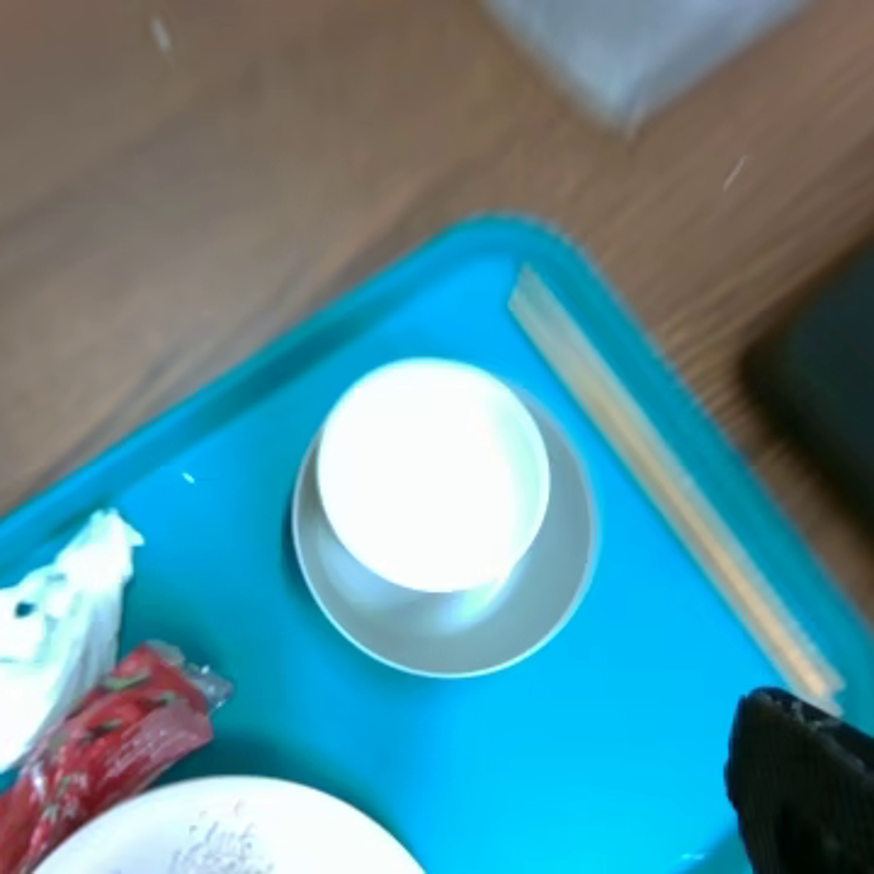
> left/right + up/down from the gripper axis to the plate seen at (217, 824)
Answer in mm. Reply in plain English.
In the gripper's frame, pointing the fingers straight at the plate seen at (217, 824) calls for a shift of 54 mm left and 196 mm down.
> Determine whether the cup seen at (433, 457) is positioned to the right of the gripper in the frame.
Yep.
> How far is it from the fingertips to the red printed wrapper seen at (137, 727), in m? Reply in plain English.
The gap between the jaw tips and the red printed wrapper seen at (137, 727) is about 0.228 m.
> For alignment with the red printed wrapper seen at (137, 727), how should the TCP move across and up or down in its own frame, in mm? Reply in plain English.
The alignment correction needed for the red printed wrapper seen at (137, 727) in the gripper's frame is 82 mm left and 155 mm down.
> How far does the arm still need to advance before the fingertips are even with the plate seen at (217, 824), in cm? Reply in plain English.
The axial distance from the jaws to the plate seen at (217, 824) is 13.7 cm.
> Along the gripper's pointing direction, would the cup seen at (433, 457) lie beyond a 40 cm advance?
Nope.
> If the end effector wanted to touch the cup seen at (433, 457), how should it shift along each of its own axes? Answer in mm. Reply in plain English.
Measured from the fingertips in the gripper frame, the cup seen at (433, 457) lies 26 mm right, 49 mm down and 163 mm forward.
